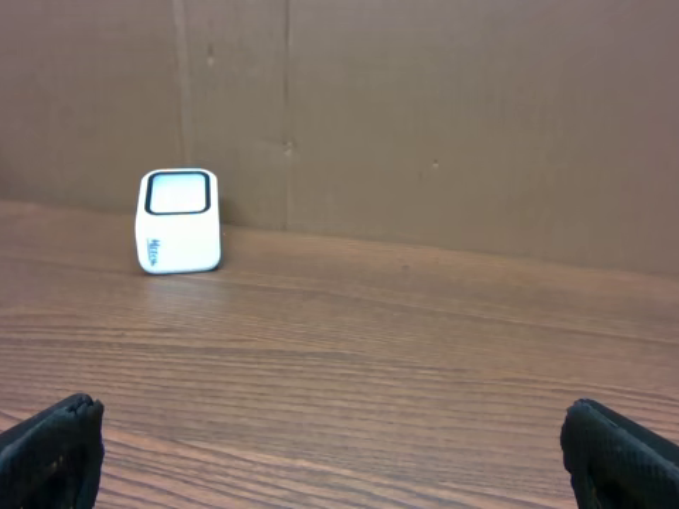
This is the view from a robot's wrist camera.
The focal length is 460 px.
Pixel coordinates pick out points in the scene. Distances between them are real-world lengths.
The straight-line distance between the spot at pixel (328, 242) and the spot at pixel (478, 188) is 8.2 inches.
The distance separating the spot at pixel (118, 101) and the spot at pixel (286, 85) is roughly 9.4 inches.
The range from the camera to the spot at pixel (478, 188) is 23.0 inches.
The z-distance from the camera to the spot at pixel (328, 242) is 24.6 inches.
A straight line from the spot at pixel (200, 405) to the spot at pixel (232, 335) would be 3.5 inches long.
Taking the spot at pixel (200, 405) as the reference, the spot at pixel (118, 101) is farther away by 11.0 inches.
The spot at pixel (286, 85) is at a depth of 22.6 inches.
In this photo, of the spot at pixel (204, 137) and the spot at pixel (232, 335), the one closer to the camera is the spot at pixel (232, 335).
